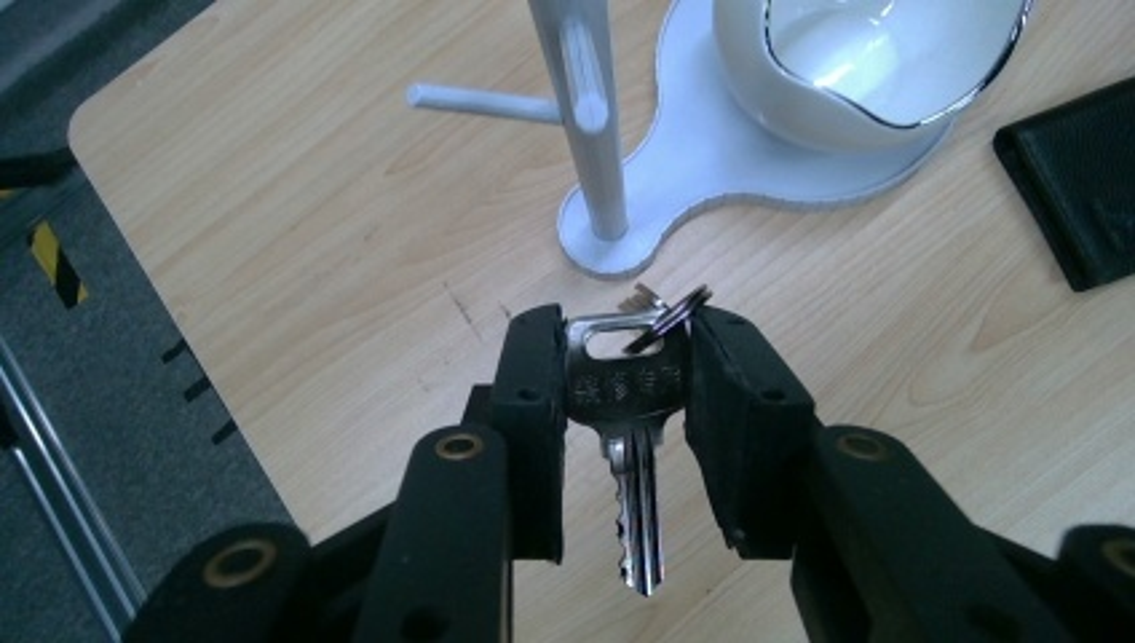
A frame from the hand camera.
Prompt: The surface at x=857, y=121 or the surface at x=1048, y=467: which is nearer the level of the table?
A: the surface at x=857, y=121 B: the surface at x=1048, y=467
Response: B: the surface at x=1048, y=467

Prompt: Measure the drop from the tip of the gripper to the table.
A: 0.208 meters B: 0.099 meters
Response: A: 0.208 meters

